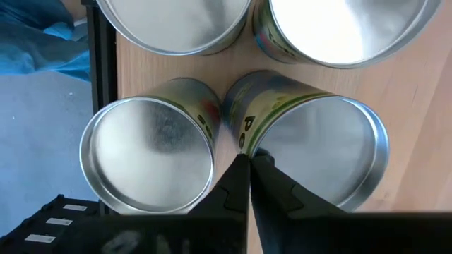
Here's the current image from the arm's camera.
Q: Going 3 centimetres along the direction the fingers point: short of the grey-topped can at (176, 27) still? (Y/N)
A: N
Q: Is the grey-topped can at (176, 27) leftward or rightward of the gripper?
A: Left, no doubt.
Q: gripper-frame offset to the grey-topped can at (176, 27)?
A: You'd move 3.2 centimetres left, 6.1 centimetres up and 1.3 centimetres forward.
